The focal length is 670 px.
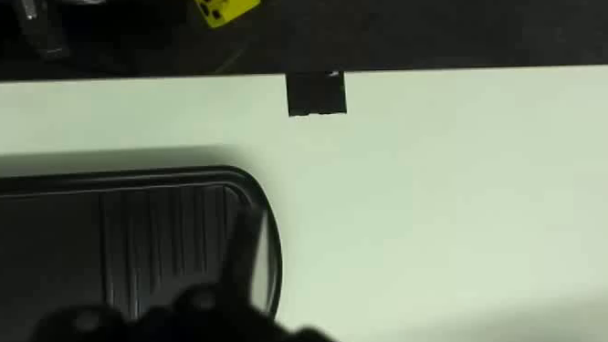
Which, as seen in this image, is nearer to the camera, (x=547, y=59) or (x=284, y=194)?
(x=284, y=194)

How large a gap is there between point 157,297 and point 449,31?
104.4 cm

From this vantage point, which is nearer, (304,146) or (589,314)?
(304,146)

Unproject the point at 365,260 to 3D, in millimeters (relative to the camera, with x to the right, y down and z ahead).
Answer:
(52, 75, 566)

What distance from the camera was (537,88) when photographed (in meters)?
0.600

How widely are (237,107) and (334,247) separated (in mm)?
141

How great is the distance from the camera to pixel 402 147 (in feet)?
1.866

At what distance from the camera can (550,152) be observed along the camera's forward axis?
1.988 ft

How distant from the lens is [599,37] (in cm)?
148.0

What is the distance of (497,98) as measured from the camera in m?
0.590

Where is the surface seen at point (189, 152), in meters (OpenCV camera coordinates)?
(-0.089, -0.014, 0.524)

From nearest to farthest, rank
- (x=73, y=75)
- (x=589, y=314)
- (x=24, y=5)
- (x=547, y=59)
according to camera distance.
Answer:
(x=24, y=5) → (x=73, y=75) → (x=589, y=314) → (x=547, y=59)

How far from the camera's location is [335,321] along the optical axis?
22.11 inches

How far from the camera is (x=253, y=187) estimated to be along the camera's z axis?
0.520m

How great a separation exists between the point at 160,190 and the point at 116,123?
0.060 meters

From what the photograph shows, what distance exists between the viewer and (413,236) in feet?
1.888

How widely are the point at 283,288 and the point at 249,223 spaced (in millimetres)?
412

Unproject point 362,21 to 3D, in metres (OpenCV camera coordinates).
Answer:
(0.119, -0.303, 1.343)

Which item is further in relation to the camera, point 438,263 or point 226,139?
point 438,263

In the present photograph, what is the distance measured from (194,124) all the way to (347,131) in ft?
0.412

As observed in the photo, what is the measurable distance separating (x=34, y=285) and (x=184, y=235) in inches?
4.43

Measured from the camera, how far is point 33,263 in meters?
0.494

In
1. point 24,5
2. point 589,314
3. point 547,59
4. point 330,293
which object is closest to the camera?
point 24,5
